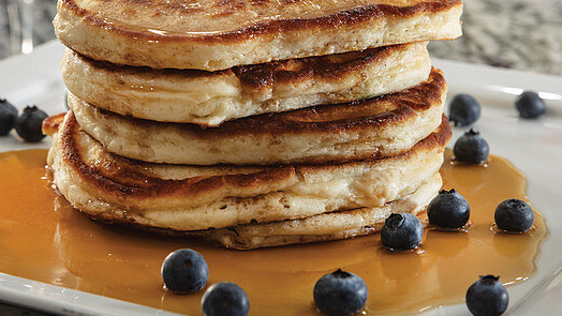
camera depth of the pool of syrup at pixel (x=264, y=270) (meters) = 0.519
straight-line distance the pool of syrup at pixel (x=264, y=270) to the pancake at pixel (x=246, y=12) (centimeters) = 7.3
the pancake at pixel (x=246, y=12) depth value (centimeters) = 53.9
